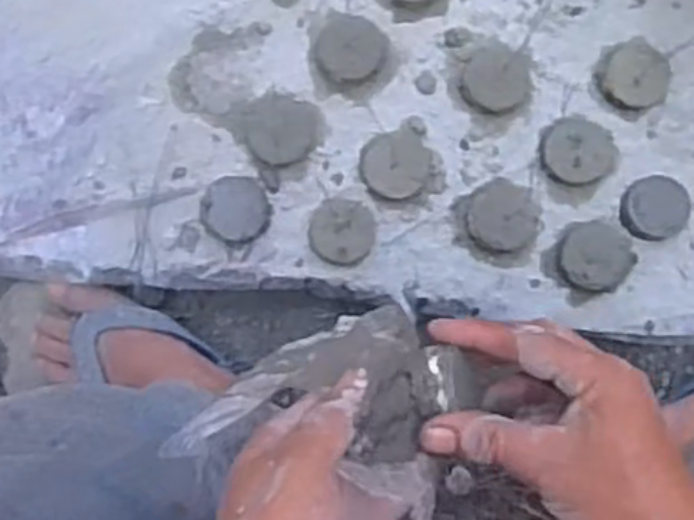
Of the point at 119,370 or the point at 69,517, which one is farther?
the point at 119,370

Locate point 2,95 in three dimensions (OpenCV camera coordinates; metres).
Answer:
(-0.231, -0.111, 0.660)

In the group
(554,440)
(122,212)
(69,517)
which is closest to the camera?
(554,440)

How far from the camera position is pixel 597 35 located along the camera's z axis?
68.8cm

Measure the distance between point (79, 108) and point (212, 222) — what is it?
12.0 cm

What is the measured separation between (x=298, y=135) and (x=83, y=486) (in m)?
0.278

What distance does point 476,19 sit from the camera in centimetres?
68.4

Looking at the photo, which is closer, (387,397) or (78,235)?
(387,397)

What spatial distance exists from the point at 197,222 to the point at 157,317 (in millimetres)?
73

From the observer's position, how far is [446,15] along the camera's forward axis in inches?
26.86

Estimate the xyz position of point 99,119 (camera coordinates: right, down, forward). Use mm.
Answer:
(-167, -95, 664)

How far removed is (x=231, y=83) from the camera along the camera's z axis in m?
0.677

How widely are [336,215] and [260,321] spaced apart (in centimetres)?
12.9

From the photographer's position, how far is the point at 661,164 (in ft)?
2.255

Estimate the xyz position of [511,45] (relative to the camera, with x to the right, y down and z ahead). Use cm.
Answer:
(11.2, -14.7, 68.5)

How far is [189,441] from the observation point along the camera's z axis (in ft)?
1.527

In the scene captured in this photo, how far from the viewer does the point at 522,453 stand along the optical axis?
43.8 cm

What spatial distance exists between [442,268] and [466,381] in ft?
0.710

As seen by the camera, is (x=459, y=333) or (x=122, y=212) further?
(x=122, y=212)

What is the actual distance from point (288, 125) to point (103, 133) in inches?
4.91

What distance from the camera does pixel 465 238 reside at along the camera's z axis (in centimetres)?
67.9

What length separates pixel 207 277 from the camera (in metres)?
0.674

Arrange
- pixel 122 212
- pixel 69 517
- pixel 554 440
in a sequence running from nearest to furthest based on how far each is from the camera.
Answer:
pixel 554 440, pixel 69 517, pixel 122 212
